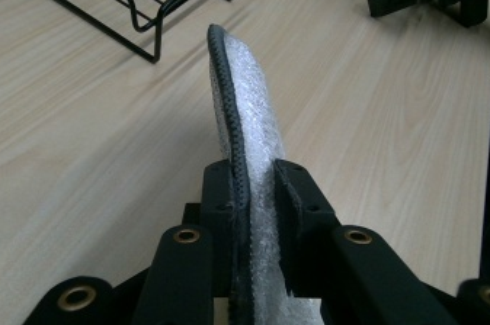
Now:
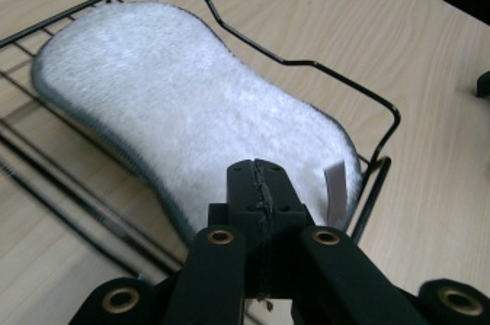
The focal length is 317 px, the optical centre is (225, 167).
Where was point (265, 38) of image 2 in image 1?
out of view
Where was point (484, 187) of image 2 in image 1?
[349, 16]
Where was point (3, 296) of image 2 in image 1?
out of view
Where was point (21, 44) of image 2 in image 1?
out of view
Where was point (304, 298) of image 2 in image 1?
on the gripper
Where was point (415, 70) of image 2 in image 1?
out of view
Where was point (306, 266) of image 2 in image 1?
on the gripper
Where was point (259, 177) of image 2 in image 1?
on the gripper
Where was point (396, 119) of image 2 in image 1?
out of view
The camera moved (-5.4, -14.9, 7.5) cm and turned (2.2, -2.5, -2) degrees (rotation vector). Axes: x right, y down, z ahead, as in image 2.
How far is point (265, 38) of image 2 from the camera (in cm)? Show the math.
In image 1: out of view, so can't triangulate
Estimated depth ≈ 27.0 cm
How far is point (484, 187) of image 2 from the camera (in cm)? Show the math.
In image 1: (349, 16)
Lens distortion: small
Without the rotation = (349, 16) rotated by (-2.2, 2.5, 2) degrees = (368, 33)
Parallax in y = 33 − 187 = -154 px
Pixels from centre = 33 − 167 = -134 px
Depth = (focal length × move down − pixels from centre × move ahead) / parallax = (317 × (-14.9) − (-134) × 7.5) / (-154) = (-4723.3 − (-1005)) / (-154) = -3718.3 / (-154) = 24.1 cm
